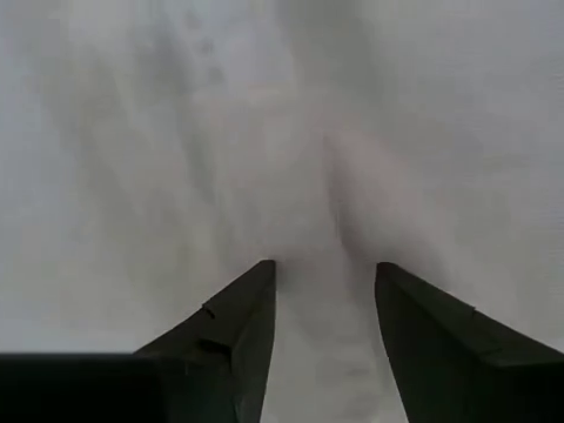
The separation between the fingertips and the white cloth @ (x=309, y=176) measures 31 millimeters.
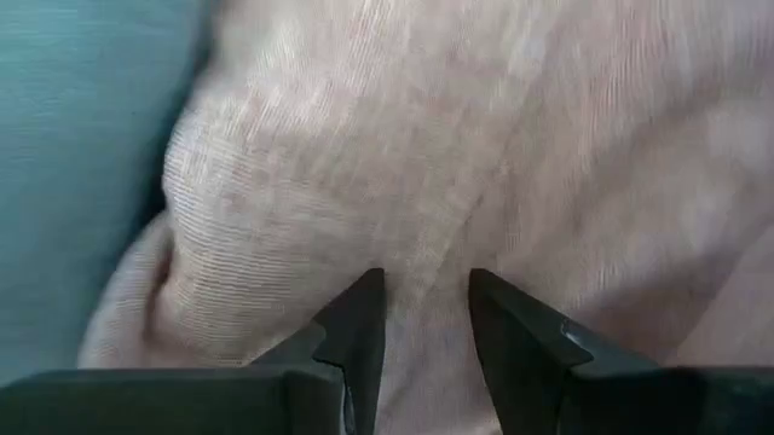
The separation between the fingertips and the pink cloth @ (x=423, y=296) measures 2 millimeters.
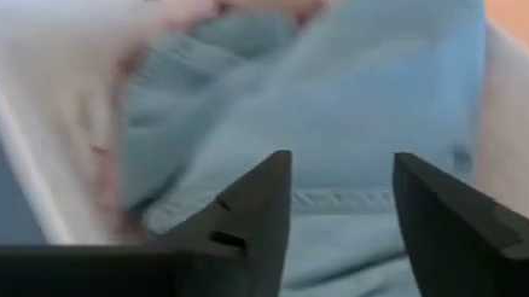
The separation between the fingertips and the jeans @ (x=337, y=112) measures 168 millimeters.
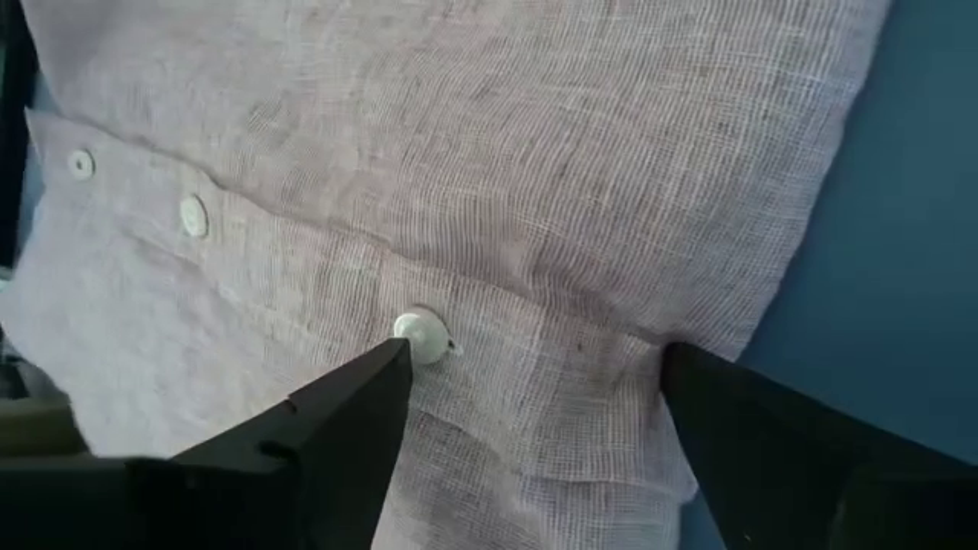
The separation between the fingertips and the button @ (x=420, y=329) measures 28 millimeters.
